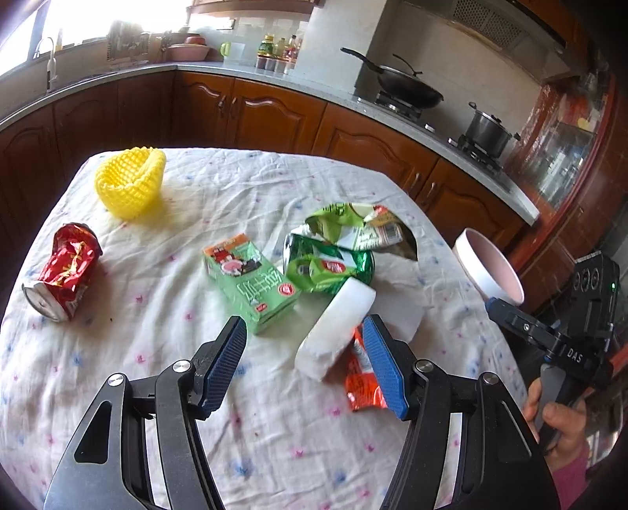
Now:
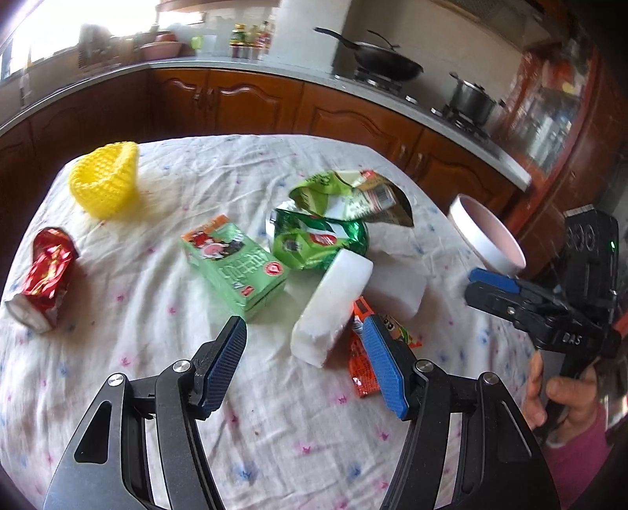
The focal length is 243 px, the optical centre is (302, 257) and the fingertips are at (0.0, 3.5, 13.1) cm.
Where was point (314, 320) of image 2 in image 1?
[319, 340]
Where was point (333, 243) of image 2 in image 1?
[342, 271]
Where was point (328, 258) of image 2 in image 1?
[336, 284]
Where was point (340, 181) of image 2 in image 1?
[354, 213]
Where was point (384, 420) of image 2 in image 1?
[372, 434]
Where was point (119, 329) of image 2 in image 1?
[136, 329]
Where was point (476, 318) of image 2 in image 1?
[468, 349]
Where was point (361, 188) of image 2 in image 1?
[372, 223]
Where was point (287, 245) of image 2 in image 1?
[300, 269]
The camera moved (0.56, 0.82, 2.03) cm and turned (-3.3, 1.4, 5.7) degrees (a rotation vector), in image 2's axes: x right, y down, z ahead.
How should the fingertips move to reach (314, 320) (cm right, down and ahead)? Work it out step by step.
In image 1: (319, 340)
Lens distortion: small
Without the rotation = (319, 340) rotated by (3.3, -1.4, -5.7) degrees = (320, 323)
Shift in x = 320 - 314 = 6 px, too small to triangulate
Depth ~ 14.4 cm
Right of the camera = (x - centre x) * depth / focal length = (314 - 302) * 14.4 / 243 = 0.7 cm
Down from the camera = (y - centre y) * depth / focal length = (320 - 257) * 14.4 / 243 = 3.7 cm
From the fingertips = (right, down, depth) - fingertips = (0.7, 3.7, 14.4) - (0.0, 3.5, 13.1) = (0.7, 0.2, 1.3) cm
Would closing now pinch that exact spot? maybe
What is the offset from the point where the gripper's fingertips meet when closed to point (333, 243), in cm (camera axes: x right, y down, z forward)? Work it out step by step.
In image 1: (342, 271)
Lens distortion: small
Without the rotation = (342, 271) rotated by (3.3, -1.4, -5.7) degrees = (336, 253)
Shift in y = 253 - 243 = 10 px
Pixels from centre = 253 - 257 = -4 px
Depth = (focal length * move down - pixels from centre * move ahead) / shift = (243 * 0.82 - (-4) * 2.03) / 10 = (199.26 - (-8.12)) / 10 = 207.38 / 10 = 20.7 cm
Right of the camera = (x - centre x) * depth / focal length = (333 - 302) * 20.7 / 243 = 2.6 cm
Down from the camera = (y - centre y) * depth / focal length = (243 - 257) * 20.7 / 243 = -1.2 cm
From the fingertips = (right, down, depth) - fingertips = (2.6, -1.2, 20.7) - (0.0, 3.5, 13.1) = (2.6, -4.7, 7.6) cm
Would closing now pinch that exact spot? no
